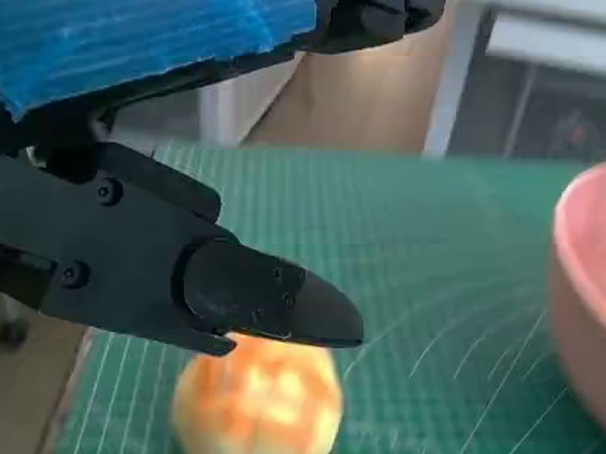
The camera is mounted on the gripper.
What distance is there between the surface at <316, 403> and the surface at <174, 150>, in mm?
roughly 273 mm
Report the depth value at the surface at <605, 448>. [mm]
roughly 276 mm
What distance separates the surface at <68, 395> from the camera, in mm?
roughly 280 mm
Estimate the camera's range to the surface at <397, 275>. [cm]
roughly 36.2 cm
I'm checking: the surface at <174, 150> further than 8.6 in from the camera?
yes
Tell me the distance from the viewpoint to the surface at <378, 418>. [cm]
roughly 28.2 cm
